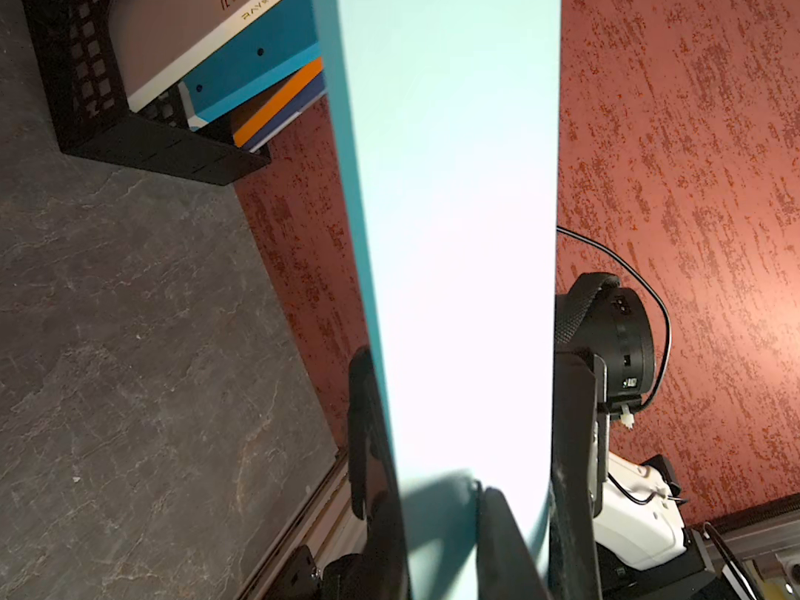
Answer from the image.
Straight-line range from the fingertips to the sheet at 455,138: 68 millimeters.
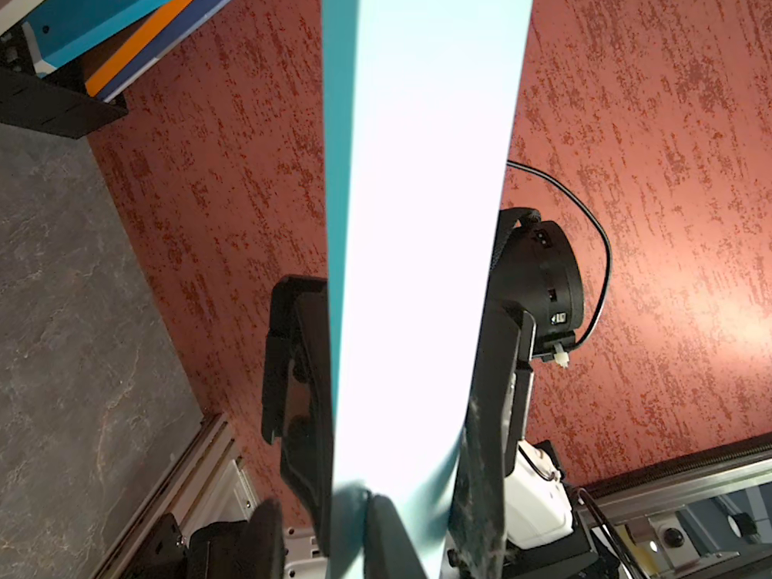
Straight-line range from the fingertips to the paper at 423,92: 74 millimeters.
